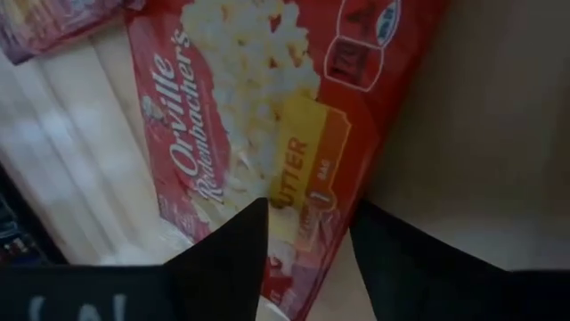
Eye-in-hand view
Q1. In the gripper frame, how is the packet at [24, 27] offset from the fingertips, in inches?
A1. Left: 5.9 inches, up: 2.8 inches, forward: 2.7 inches.

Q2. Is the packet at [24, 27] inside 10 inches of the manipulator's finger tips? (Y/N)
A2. Y.

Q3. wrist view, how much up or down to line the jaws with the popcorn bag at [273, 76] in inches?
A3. Up: 2.0 inches.

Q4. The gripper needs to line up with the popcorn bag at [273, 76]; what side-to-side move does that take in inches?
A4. Left: 0.6 inches.

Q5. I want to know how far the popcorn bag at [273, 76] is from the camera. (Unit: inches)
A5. 3.3 inches.

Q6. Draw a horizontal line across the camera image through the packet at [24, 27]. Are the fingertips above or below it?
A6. Below.

